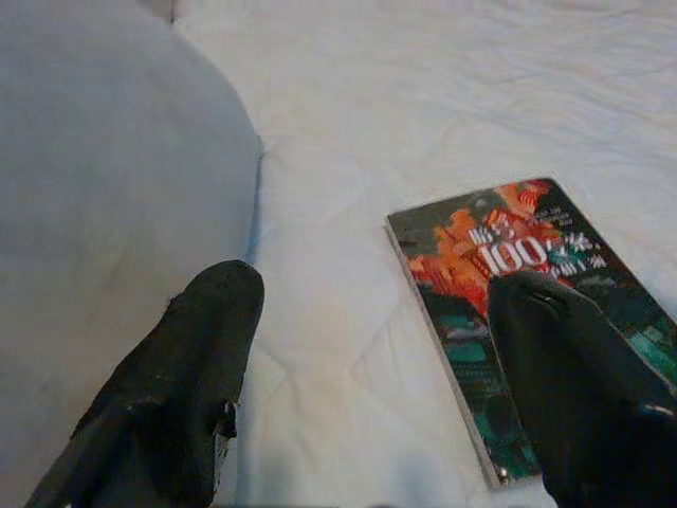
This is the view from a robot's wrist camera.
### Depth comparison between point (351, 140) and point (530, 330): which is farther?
point (351, 140)

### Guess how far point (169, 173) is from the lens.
approximately 21.6 cm

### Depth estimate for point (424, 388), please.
approximately 26.3 cm

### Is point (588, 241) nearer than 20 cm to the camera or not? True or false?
false

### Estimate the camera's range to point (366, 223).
approximately 35.8 cm

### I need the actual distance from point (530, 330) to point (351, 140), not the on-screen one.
approximately 38.0 cm

